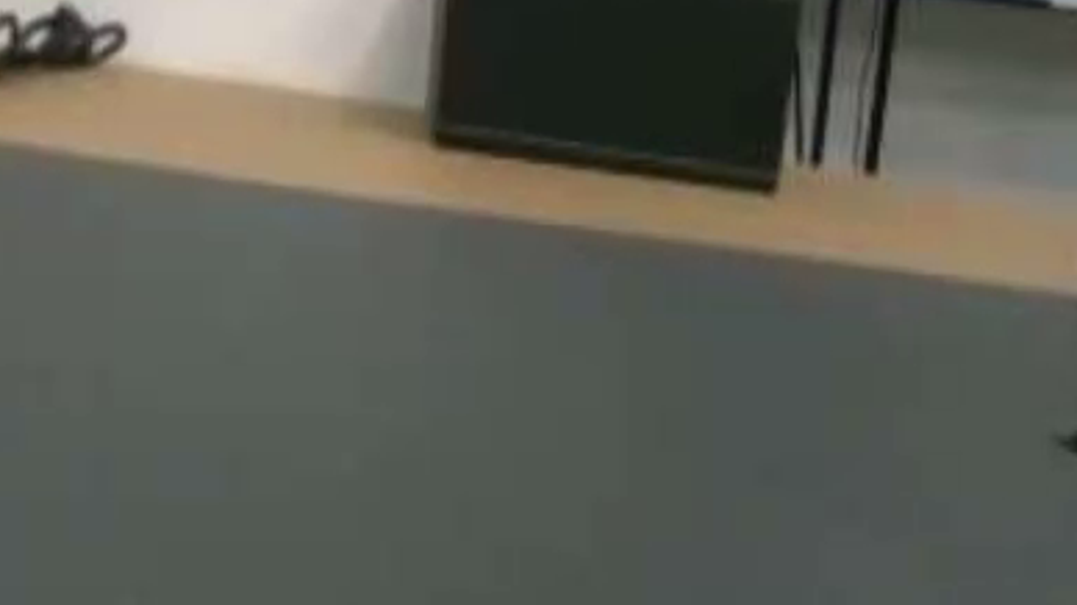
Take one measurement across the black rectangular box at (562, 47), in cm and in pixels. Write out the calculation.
Physical size: about 20.6 cm
Edge pixels: (434, 29), (791, 81)
Size in pixels = sqrt((791 - 434)^2 + (81 - 29)^2) = 361 px
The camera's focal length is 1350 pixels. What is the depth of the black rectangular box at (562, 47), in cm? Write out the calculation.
Depth = focal length * physical size / size in pixels = 1350 * 20.6 / 361 = 77.0 cm
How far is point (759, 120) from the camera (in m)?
0.78
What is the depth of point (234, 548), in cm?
33.3
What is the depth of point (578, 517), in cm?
36.9
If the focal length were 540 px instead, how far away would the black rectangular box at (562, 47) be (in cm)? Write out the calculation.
Depth = focal length * physical size / size in pixels = 540 * 20.6 / 361 = 30.8 cm
